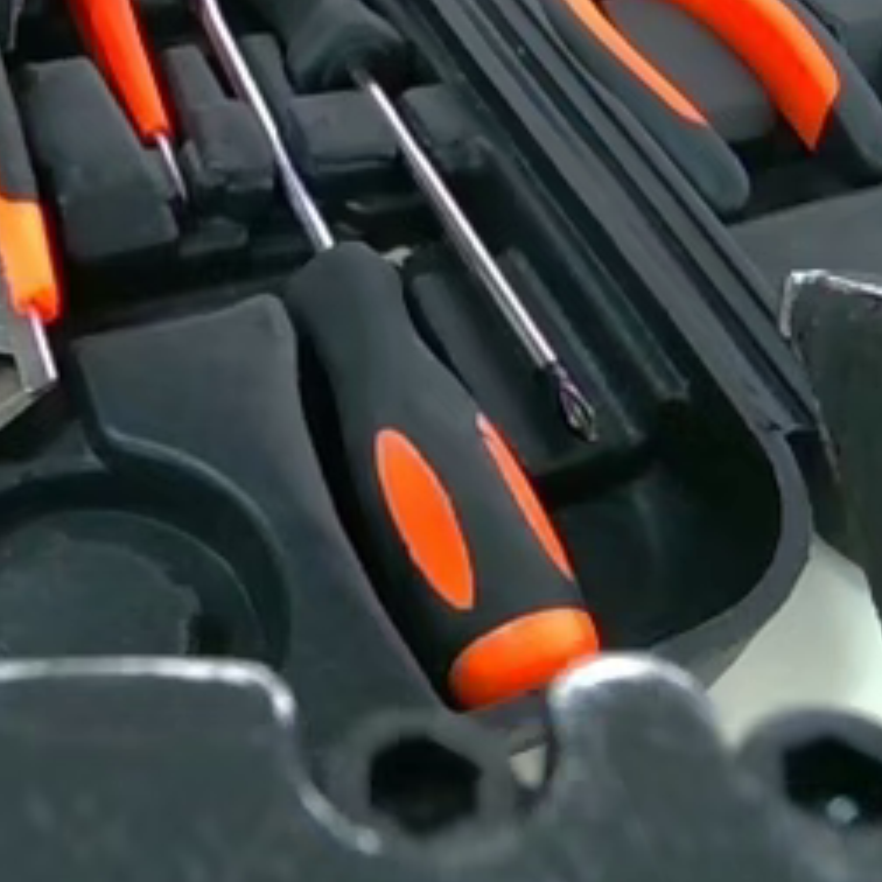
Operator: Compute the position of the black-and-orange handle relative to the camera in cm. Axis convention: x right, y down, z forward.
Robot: (2.6, 3.9, 19.2)
